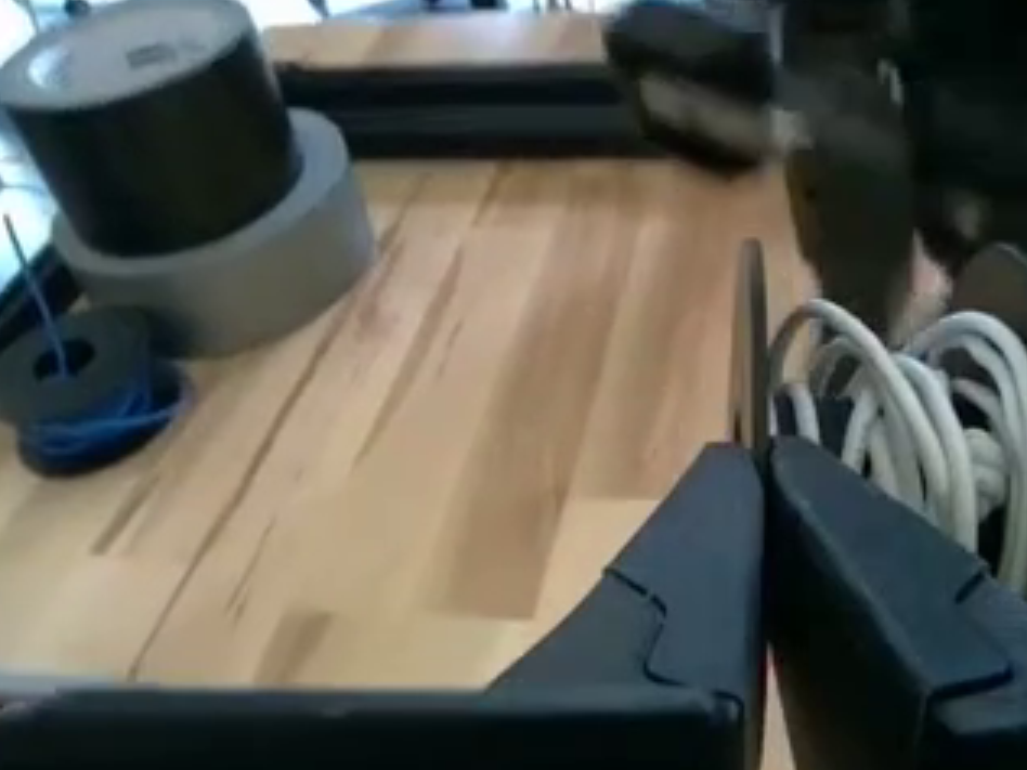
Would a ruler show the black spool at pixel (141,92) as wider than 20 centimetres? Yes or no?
no
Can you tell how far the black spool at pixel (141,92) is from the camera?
40.8 centimetres
